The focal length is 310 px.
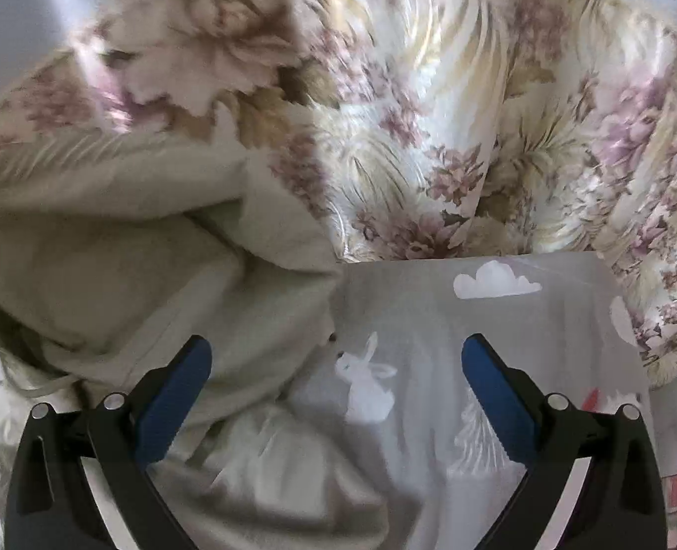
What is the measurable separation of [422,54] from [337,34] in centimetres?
7.5

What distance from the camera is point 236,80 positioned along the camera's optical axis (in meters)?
0.22

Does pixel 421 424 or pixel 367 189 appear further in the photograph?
pixel 367 189

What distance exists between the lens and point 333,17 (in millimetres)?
174

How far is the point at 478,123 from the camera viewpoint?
18.4cm

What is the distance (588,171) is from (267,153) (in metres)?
0.33

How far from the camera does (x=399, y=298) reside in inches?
9.31

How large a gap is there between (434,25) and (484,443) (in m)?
0.27

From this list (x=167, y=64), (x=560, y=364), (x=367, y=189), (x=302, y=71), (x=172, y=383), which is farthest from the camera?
(x=367, y=189)

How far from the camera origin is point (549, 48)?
0.19 metres

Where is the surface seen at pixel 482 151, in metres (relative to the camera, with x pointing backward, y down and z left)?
(-0.207, -0.094, -0.113)

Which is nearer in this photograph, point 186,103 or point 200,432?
point 200,432

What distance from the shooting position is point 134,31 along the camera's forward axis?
128 millimetres

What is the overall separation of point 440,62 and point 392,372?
0.21m

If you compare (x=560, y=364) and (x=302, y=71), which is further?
(x=302, y=71)

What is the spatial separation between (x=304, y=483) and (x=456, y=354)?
0.14m

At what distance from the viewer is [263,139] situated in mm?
282

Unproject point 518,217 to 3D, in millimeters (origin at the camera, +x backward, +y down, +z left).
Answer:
(-368, -75, -252)

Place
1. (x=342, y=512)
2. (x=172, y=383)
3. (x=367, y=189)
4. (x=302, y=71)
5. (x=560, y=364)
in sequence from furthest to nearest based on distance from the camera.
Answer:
1. (x=367, y=189)
2. (x=302, y=71)
3. (x=560, y=364)
4. (x=342, y=512)
5. (x=172, y=383)

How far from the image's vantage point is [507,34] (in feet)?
0.41

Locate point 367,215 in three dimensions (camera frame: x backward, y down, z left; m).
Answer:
(-0.353, -0.069, -0.034)

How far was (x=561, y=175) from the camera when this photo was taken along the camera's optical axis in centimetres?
25.3

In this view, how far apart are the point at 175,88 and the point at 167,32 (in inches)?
1.95
